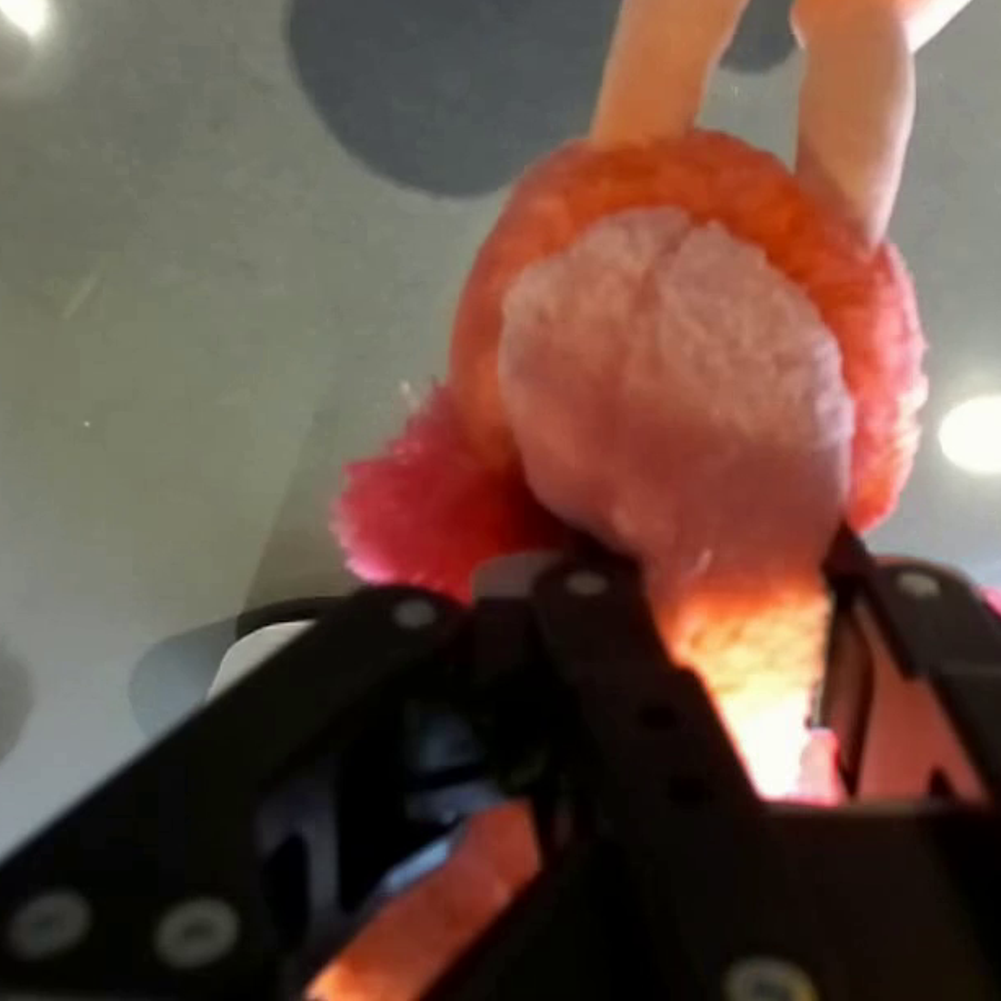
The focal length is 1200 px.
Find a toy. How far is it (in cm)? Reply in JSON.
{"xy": [671, 410], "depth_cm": 14.5}
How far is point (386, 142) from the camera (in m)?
0.368
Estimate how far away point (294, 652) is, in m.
0.114
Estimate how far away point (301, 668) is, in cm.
11.0
